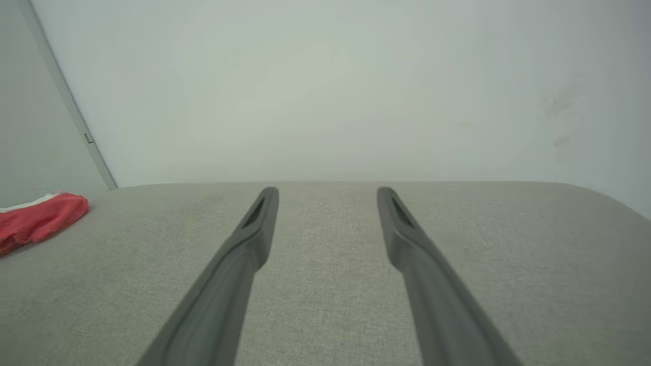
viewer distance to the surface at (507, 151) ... 0.578 m
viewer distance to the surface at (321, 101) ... 0.625 m
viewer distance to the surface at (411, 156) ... 0.633 m
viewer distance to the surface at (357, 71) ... 0.579 m
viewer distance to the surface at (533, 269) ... 0.254 m
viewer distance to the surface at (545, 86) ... 0.509 m
